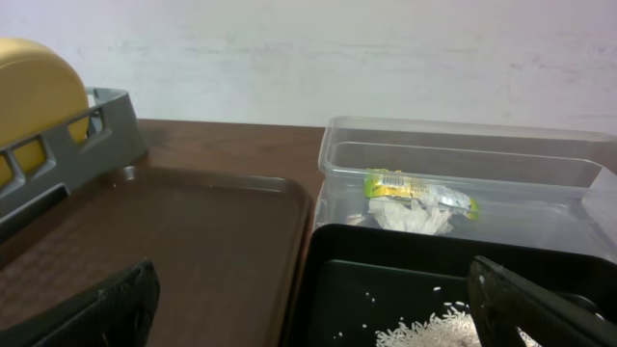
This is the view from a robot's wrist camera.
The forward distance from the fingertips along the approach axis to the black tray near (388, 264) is 17.6 cm.
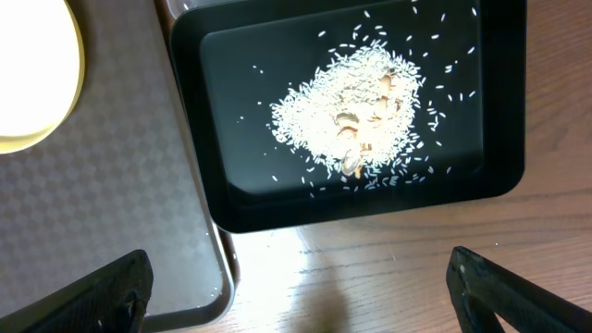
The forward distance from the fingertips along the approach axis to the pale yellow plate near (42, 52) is 21.5 cm.
